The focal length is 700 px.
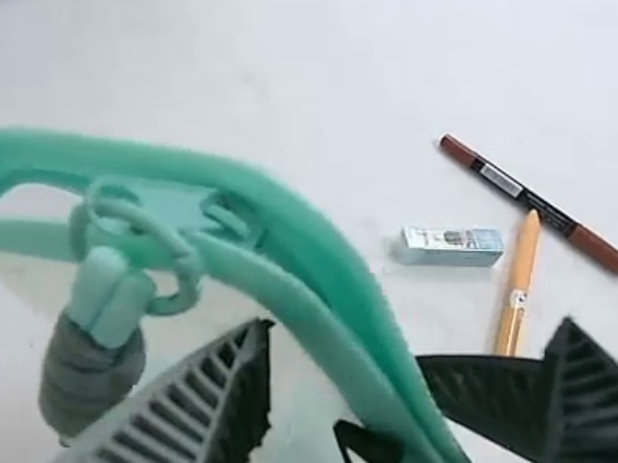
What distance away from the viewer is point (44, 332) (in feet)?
1.088

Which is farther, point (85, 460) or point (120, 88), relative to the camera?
point (120, 88)

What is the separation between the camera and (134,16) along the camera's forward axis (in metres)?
0.463

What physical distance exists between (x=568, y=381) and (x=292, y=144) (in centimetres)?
32.9

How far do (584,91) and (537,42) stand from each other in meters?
0.052

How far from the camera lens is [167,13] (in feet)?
1.541

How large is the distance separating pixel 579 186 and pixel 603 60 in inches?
5.20

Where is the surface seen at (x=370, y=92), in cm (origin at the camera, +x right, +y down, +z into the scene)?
(4.0, -9.0, 45.4)

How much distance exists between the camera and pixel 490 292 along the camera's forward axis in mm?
379

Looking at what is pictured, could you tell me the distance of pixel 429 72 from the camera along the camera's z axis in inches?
18.66

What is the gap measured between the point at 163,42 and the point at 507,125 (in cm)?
23.0

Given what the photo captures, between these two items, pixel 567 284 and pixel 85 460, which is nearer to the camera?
pixel 85 460

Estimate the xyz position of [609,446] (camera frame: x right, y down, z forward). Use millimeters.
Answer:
(36, 26, 86)

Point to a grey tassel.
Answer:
(92, 349)

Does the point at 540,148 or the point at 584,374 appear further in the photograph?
the point at 540,148

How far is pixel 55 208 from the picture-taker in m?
0.367

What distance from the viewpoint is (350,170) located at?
414mm

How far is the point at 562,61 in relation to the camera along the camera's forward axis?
0.503 metres
